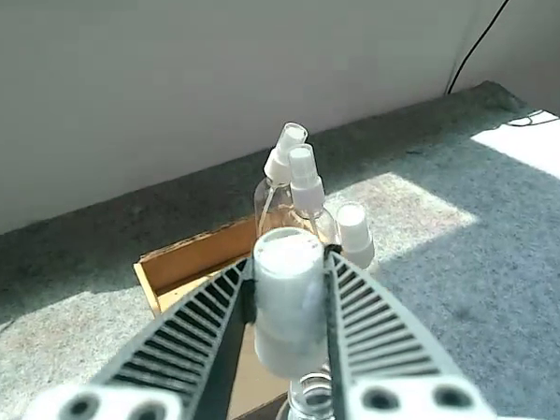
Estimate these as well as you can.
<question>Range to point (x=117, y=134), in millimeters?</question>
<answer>422 mm.</answer>
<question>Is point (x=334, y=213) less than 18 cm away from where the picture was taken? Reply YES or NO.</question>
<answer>NO.</answer>
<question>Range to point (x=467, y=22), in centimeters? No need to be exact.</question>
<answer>58 cm.</answer>
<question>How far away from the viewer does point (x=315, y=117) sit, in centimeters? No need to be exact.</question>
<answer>54 cm.</answer>
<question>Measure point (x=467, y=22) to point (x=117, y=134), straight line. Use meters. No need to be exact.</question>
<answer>0.48 m.</answer>
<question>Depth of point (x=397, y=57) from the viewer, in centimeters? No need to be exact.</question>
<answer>55 cm.</answer>
